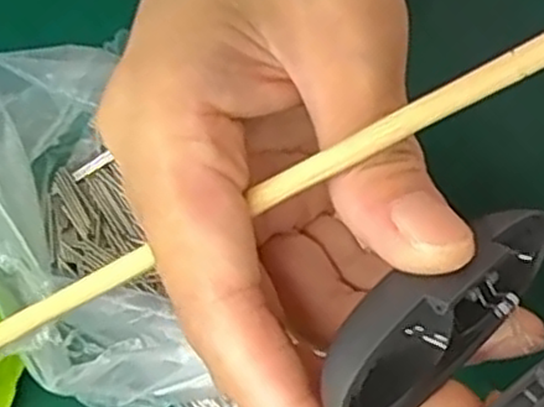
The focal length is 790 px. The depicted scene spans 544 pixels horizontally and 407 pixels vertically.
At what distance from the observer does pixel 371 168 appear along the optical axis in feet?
0.493

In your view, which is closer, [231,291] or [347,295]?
[231,291]

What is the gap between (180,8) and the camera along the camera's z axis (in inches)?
6.33

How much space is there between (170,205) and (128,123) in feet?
0.060

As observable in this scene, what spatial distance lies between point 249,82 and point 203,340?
0.172 ft

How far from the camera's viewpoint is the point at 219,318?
139mm

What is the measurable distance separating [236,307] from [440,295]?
36mm

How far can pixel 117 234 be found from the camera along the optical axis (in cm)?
25.6

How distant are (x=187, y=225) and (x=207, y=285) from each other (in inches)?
0.46

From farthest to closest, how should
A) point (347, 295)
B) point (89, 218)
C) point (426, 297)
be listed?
point (89, 218) > point (347, 295) > point (426, 297)

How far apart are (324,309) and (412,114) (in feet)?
0.168

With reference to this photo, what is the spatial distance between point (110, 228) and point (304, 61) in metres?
0.120

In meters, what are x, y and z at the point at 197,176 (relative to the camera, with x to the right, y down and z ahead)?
(-0.014, -0.005, 0.147)

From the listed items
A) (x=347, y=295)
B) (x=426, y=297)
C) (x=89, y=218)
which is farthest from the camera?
(x=89, y=218)

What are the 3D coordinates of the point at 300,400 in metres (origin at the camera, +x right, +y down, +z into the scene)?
(0.005, 0.035, 0.136)

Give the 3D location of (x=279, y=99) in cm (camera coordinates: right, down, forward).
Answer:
(0.2, -2.1, 16.4)

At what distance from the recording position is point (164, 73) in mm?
151

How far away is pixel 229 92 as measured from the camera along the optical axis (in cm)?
15.5

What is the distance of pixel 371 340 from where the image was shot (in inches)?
5.30

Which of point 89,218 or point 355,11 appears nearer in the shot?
point 355,11

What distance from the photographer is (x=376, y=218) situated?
0.145 metres

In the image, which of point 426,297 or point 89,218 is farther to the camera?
point 89,218

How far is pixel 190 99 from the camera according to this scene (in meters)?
0.149
